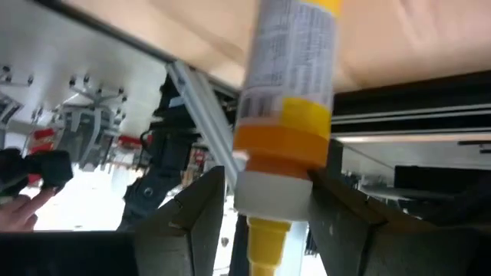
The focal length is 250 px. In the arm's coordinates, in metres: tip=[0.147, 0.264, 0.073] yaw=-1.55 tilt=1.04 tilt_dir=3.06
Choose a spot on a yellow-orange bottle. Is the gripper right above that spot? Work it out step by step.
Yellow-orange bottle: at (288, 70)
Where the gripper would land: (291, 14)
Gap right in the image ≈ -0.001 m
Gap up in the image ≈ 0.024 m (measured in the arm's xy plane; from this camera angle, the point appears below the landing spot)
Image right, in the arm's axes = (cos(yaw), sin(yaw)) = (cos(-1.55), sin(-1.55)) = (0.021, -1.000)
Image up, in the arm's axes = (-sin(yaw), cos(yaw)) = (1.000, 0.021)
Move = gap right × image right + gap up × image up = -0.001 × (0.021, -1.000) + 0.024 × (1.000, 0.021) = (0.024, 0.002) m
Goal = tip + move = (0.147, 0.264) + (0.024, 0.002) = (0.171, 0.266) m
Length of the move = √(0.024² + 0.002²) = 0.024 m
Lined up (within 0.02 m)? 0.024 ≥ 0.02, so no
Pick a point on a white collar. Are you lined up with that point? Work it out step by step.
White collar: at (245, 195)
Where the gripper would land: (291, 14)
Gap right in the image ≈ -0.009 m
Gap up in the image ≈ 0.018 m (measured in the arm's xy plane; from this camera angle, the point appears below the landing spot)
Image right, in the arm's axes = (cos(yaw), sin(yaw)) = (cos(-1.55), sin(-1.55)) = (0.021, -1.000)
Image up, in the arm's axes = (-sin(yaw), cos(yaw)) = (1.000, 0.021)
Move = gap right × image right + gap up × image up = -0.009 × (0.021, -1.000) + 0.018 × (1.000, 0.021) = (0.018, 0.009) m
Goal = tip + move = (0.147, 0.264) + (0.018, 0.009) = (0.165, 0.273) m
Length of the move = √(0.018² + 0.009²) = 0.02012 m
Lined up (within 0.02 m)? 0.02012 ≥ 0.02, so no
